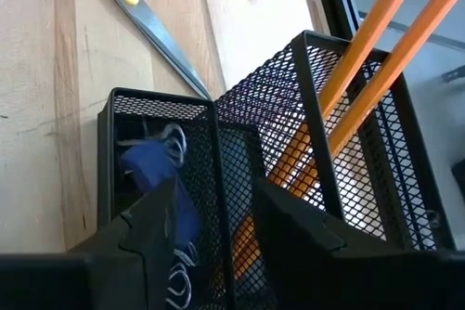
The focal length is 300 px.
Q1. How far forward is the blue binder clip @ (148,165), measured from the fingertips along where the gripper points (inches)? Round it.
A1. 1

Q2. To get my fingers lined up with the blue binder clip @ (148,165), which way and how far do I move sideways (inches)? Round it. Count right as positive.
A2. -1

